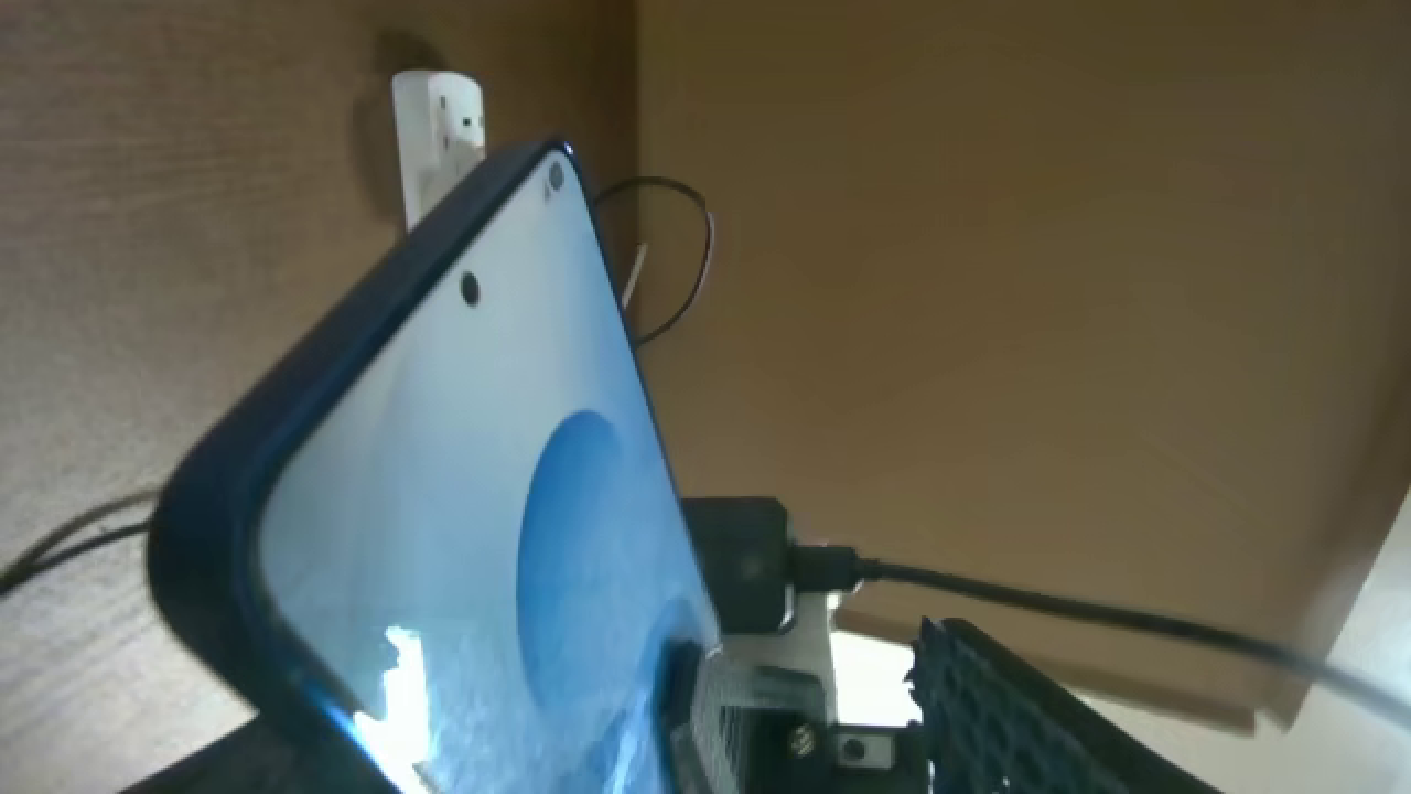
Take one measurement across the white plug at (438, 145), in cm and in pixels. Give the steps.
Real size ≈ 5.3 cm
Opposite edges: (400, 150), (483, 141)
Apparent size = sqrt((483 - 400)^2 + (150 - 141)^2) = 83 px
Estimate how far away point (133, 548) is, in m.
0.296
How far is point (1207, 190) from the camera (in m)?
0.651
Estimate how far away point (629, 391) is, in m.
0.111
